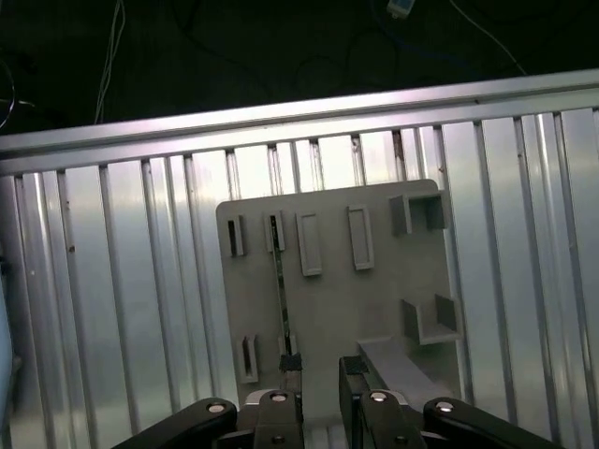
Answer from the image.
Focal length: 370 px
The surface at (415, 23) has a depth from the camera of 1178mm.
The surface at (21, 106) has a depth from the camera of 1162mm.
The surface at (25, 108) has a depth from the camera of 1162mm.
